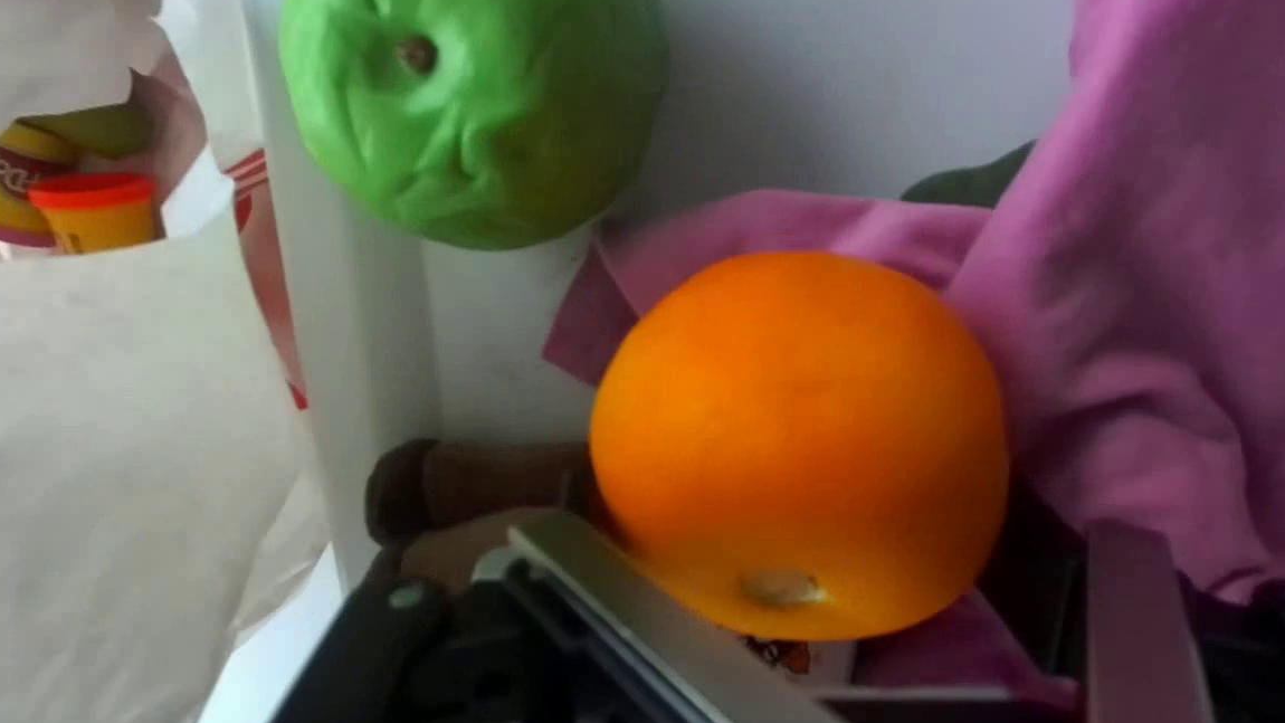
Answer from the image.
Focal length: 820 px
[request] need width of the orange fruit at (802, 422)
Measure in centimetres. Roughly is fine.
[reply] Looks like 7 cm.
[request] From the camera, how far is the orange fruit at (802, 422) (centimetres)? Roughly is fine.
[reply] About 12 cm.
